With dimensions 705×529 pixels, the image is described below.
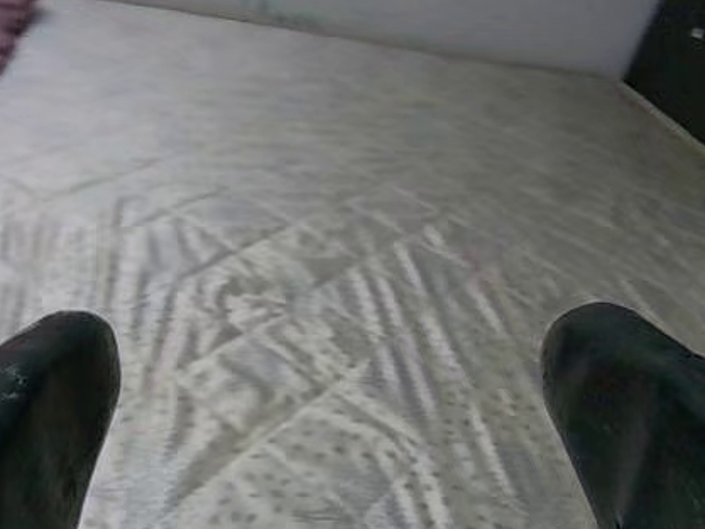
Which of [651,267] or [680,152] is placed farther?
[680,152]

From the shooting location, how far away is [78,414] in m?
0.09

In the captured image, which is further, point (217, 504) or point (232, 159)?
point (232, 159)

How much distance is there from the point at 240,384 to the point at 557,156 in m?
0.78

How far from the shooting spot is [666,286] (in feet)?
2.95

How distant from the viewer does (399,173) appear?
973 millimetres

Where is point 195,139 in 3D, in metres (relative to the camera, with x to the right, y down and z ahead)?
(-0.210, -0.166, 0.909)

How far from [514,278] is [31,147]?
1.953 ft

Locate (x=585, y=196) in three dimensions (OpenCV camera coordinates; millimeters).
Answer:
(345, -99, 1059)

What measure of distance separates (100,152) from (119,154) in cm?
2.2

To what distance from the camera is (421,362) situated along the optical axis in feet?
2.14

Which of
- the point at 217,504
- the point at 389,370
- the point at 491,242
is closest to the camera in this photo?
the point at 217,504

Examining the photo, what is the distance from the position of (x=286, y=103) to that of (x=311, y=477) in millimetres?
703

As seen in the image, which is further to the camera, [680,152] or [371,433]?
[680,152]

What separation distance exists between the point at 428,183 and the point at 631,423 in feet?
2.95

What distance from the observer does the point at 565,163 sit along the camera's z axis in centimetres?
114.4

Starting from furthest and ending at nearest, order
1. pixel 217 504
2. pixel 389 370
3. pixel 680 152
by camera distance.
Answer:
pixel 680 152
pixel 389 370
pixel 217 504

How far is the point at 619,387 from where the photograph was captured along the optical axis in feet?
0.28

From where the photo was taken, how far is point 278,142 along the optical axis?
956 millimetres

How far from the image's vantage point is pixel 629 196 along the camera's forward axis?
109.8 centimetres

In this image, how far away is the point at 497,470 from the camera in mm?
563

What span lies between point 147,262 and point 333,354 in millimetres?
211

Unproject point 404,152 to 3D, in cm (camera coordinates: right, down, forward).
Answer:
(7.5, -16.2, 103.0)
